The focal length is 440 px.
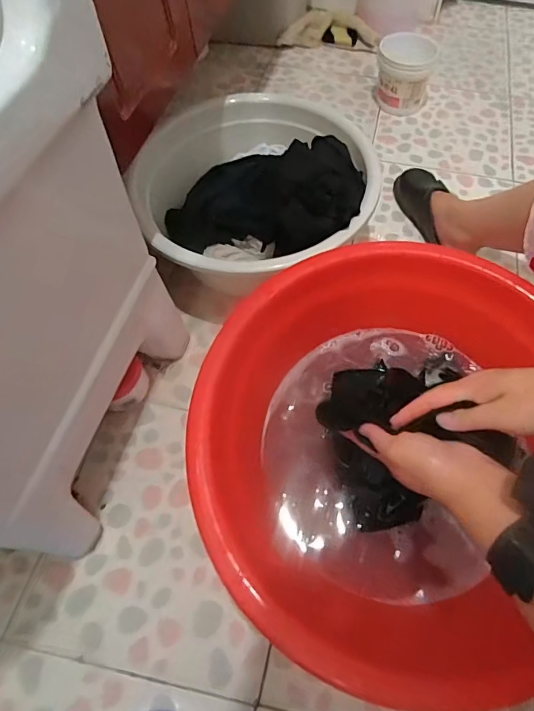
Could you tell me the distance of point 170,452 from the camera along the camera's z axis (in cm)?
65.4

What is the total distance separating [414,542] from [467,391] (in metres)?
0.27

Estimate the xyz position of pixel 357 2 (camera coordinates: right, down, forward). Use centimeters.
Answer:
(24.9, -98.1, 111.0)

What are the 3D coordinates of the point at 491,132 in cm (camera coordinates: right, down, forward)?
(50.6, -50.5, 89.2)

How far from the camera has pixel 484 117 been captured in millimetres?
908

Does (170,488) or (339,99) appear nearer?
(170,488)

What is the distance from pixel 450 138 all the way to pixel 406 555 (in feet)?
2.77

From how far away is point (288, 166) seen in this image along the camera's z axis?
0.66m

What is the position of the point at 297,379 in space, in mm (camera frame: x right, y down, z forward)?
(47, 32, 631)

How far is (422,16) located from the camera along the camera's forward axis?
108.5 cm

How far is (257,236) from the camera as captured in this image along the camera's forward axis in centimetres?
70.1

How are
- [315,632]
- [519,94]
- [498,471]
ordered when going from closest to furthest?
1. [498,471]
2. [315,632]
3. [519,94]

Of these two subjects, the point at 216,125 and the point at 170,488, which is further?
the point at 216,125

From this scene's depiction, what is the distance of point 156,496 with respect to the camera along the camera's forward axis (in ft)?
2.07

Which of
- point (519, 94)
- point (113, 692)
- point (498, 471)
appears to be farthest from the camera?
point (519, 94)

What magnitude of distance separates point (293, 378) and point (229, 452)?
16.4 cm

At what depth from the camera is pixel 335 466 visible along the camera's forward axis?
58.4 cm

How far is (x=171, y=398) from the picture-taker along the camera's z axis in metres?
0.68

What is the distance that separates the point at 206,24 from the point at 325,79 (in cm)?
33.2

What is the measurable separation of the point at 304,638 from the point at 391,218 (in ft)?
2.24

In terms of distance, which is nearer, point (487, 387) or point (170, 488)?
point (487, 387)

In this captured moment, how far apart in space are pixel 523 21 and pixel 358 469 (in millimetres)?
1303

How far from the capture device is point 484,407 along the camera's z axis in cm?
34.1
